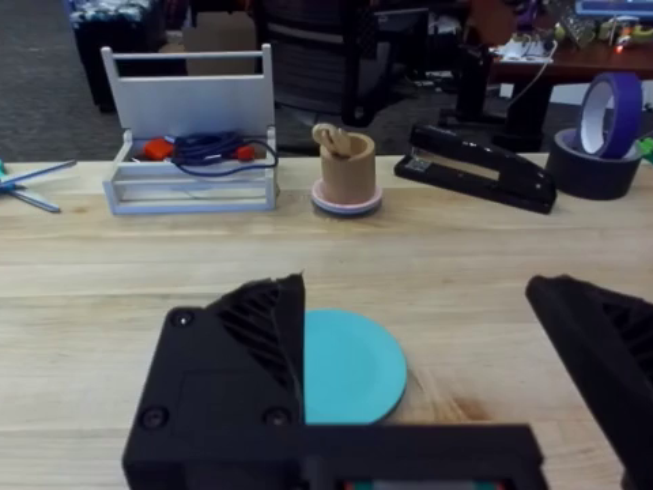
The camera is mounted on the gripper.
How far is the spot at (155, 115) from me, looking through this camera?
Roughly 22.9 in.
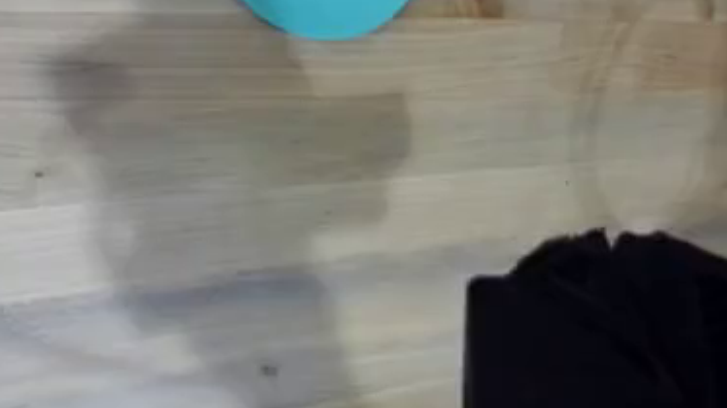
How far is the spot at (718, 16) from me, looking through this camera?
Roughly 18.2 in.
